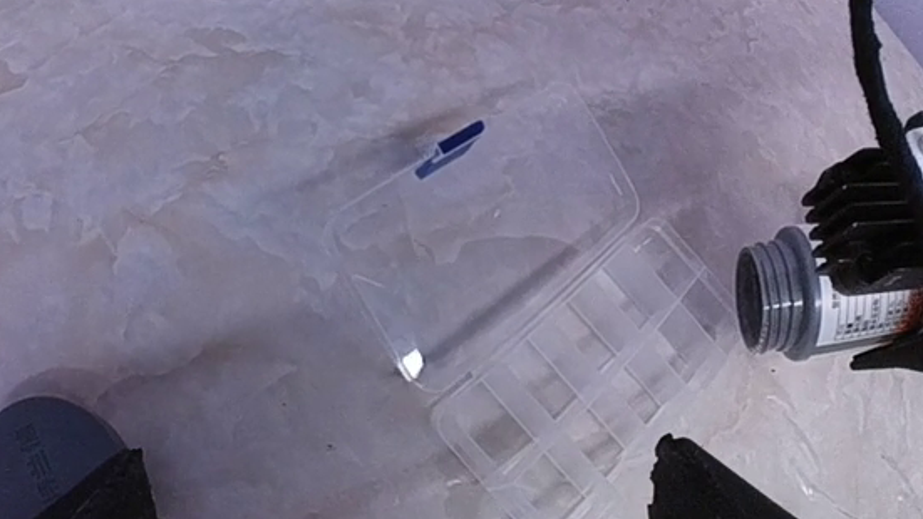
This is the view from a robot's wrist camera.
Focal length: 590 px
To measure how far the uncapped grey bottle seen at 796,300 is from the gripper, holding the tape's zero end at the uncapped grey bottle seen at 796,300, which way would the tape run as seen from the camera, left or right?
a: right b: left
b
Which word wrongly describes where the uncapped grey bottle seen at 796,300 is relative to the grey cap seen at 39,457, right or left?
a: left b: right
a
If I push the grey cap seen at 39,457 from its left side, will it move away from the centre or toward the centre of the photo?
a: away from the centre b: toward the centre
b
